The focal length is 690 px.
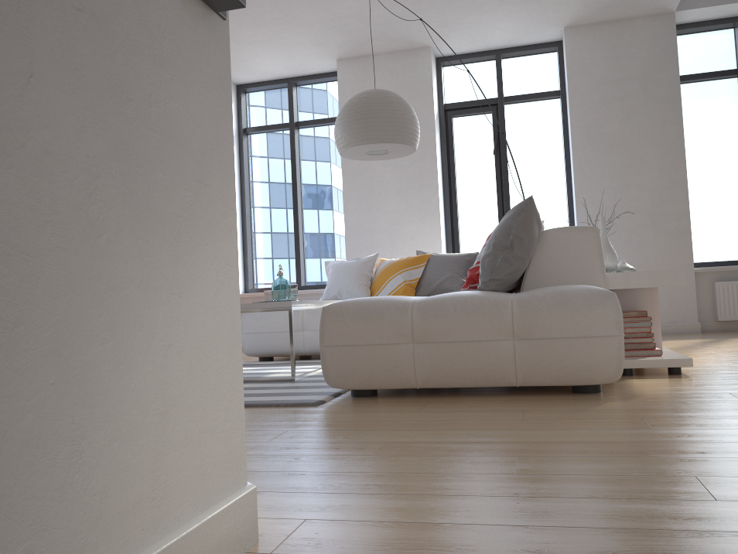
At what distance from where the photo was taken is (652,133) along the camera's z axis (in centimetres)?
642

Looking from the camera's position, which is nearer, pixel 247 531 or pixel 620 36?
pixel 247 531

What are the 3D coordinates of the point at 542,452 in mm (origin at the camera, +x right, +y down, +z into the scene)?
(446, 450, 1768)

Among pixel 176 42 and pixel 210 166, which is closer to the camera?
pixel 176 42

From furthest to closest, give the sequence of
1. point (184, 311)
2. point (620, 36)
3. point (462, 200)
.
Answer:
point (462, 200)
point (620, 36)
point (184, 311)

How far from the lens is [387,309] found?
2.91m

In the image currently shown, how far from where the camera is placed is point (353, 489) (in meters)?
1.50

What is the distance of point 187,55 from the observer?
1.07 meters

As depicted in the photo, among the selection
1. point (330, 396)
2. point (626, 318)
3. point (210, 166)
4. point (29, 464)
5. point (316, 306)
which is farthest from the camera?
point (316, 306)

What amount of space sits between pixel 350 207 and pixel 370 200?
0.23 m

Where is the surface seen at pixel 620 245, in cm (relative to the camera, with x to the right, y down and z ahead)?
(237, -29, 646)

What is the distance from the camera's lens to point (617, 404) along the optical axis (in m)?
2.48

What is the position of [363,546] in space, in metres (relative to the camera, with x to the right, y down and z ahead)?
(-0.01, 0.45, 1.14)

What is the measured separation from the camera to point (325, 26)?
20.8 ft

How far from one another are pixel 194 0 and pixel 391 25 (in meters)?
5.65

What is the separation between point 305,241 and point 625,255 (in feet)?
11.1

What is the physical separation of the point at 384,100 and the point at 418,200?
2.46 m

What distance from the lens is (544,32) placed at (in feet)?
22.1

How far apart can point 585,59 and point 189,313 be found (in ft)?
21.0

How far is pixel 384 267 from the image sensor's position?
5846 millimetres

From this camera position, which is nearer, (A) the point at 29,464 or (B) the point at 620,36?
(A) the point at 29,464

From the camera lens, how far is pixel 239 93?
7815mm

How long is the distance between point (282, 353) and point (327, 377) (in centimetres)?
241
